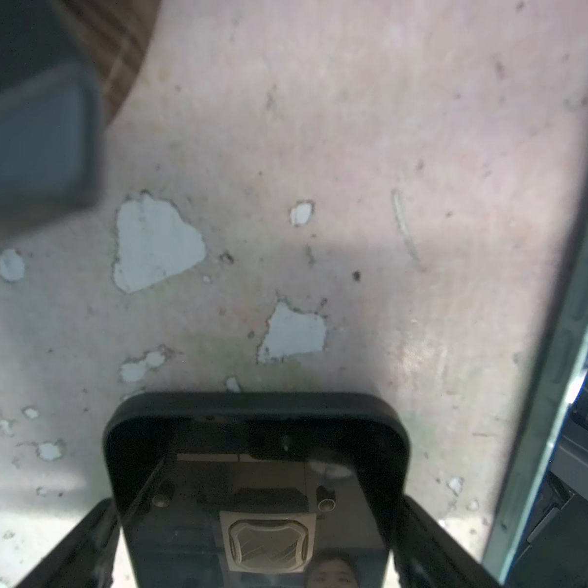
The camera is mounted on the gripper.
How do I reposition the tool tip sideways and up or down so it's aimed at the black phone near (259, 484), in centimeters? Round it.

right: 0cm, up: 2cm

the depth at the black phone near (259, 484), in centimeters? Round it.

8cm

